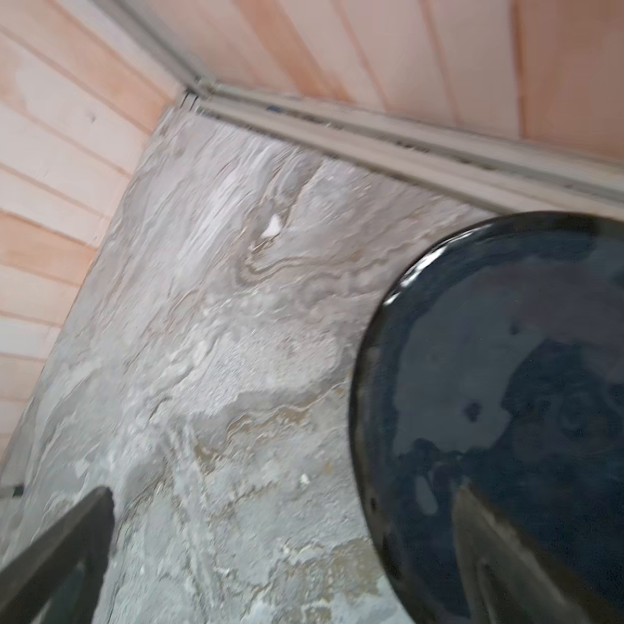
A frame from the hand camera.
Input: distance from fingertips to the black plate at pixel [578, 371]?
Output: Around 16.2 centimetres.
